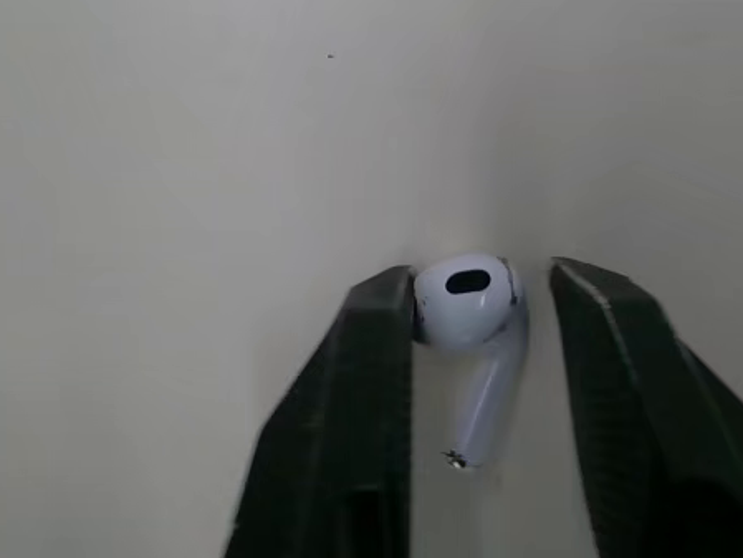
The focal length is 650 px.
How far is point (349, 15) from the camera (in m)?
0.109
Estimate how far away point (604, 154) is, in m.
0.110
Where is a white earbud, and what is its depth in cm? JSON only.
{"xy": [472, 312], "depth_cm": 10.1}
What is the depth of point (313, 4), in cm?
10.9
